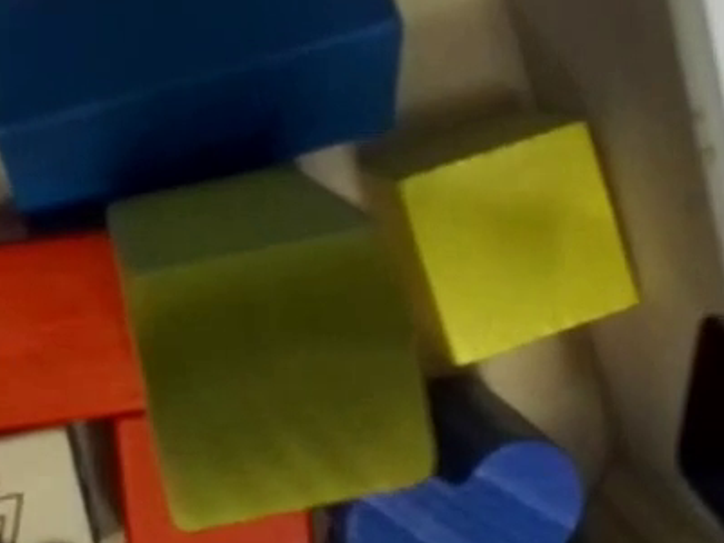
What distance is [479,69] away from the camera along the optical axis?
237 mm

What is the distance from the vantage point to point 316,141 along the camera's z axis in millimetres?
209

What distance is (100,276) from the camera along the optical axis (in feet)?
0.65

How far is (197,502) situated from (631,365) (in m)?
0.10

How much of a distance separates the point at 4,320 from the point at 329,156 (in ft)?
0.20

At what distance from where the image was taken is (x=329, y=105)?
0.665 ft

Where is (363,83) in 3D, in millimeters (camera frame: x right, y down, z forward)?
(0, -28, 200)

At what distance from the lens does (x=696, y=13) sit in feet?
0.59

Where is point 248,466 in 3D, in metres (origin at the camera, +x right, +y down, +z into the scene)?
(-0.013, 0.022, 0.150)

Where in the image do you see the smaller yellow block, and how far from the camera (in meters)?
(520,237), 0.211 meters

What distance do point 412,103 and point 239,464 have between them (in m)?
0.10

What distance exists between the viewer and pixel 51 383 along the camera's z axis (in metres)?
0.20

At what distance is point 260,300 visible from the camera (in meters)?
0.15

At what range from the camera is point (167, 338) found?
0.485 feet
